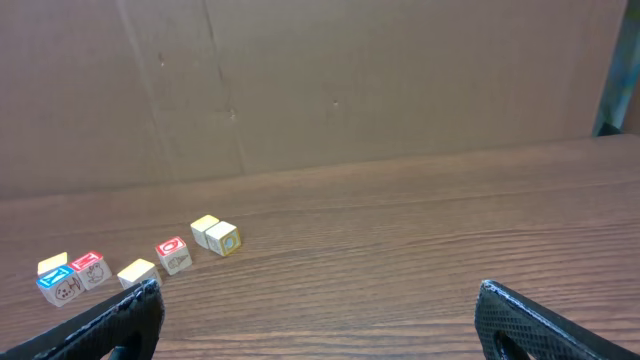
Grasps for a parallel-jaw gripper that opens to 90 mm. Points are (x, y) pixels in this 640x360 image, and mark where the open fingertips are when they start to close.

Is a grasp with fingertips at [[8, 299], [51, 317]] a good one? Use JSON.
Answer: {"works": false, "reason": "slips"}

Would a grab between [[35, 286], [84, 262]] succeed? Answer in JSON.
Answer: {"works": true}

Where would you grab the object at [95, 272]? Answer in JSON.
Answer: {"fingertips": [[35, 298], [109, 259]]}

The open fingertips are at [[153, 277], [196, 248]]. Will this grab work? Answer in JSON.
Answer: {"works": false, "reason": "blocked"}

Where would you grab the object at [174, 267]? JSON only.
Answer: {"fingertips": [[150, 259], [198, 269]]}

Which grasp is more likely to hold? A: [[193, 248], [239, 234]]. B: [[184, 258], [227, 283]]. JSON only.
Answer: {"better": "A", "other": "misses"}

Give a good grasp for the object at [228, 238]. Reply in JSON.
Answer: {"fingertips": [[189, 237], [232, 254]]}

